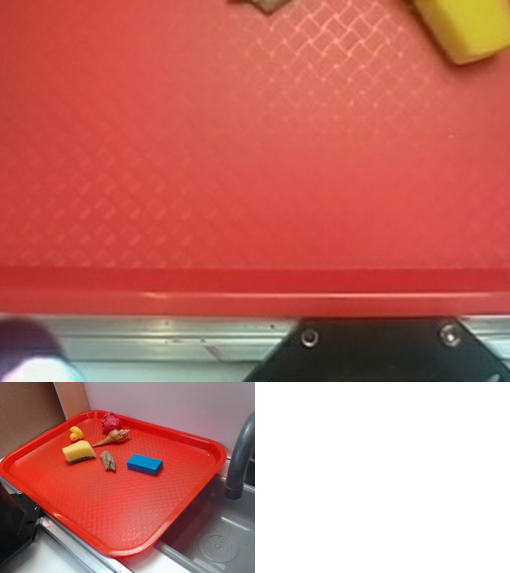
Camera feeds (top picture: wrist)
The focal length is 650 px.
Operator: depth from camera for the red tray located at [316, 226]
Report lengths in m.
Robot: Depth: 0.288 m.
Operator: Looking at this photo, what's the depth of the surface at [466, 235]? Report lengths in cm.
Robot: It's roughly 28.2 cm from the lens.
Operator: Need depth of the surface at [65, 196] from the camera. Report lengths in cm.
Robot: 30.0 cm, roughly.
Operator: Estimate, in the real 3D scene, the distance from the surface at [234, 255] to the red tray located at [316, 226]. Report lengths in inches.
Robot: Just about 1.5 in.
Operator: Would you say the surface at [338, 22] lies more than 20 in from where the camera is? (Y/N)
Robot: N.
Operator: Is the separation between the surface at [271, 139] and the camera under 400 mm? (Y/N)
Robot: Y.
